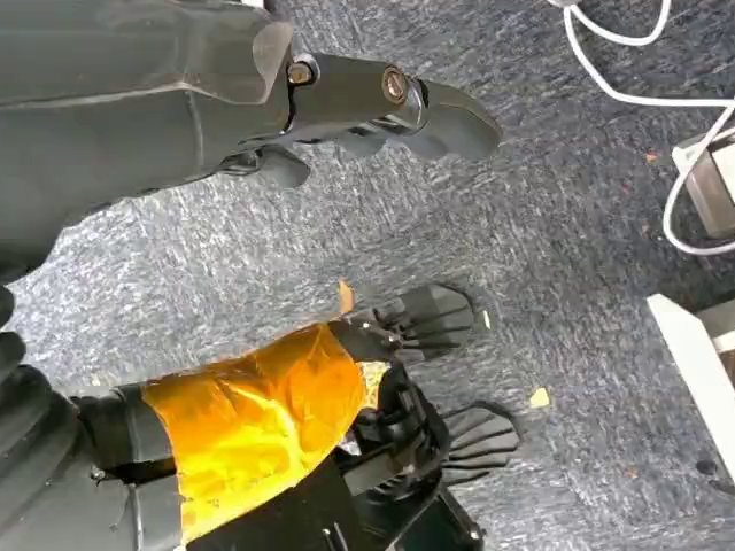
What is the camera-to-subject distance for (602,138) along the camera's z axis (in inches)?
25.12

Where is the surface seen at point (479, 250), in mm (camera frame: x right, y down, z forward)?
(162, -36, 716)

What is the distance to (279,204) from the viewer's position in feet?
2.672

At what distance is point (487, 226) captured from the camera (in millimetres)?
707

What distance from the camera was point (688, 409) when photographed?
662 mm

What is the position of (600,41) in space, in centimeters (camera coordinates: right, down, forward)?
(29.3, -29.5, 61.8)

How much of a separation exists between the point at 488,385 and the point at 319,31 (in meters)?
0.593

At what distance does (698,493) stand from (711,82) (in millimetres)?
546

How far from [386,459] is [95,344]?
931 millimetres

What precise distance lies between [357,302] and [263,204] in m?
0.229

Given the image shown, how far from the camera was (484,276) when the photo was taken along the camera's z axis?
0.720 m

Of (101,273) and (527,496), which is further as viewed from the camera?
(101,273)

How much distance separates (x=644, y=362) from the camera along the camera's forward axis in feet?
2.194

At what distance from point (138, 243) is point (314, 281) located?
373 mm

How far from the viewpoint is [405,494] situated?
0.325m

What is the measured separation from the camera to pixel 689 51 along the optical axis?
59.0 cm

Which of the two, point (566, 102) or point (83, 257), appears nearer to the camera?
point (566, 102)

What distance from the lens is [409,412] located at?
1.032 ft

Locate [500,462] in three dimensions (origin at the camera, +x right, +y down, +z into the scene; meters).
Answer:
(0.200, 0.283, 0.741)

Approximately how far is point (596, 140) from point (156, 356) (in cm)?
85.3

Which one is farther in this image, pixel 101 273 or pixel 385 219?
pixel 101 273
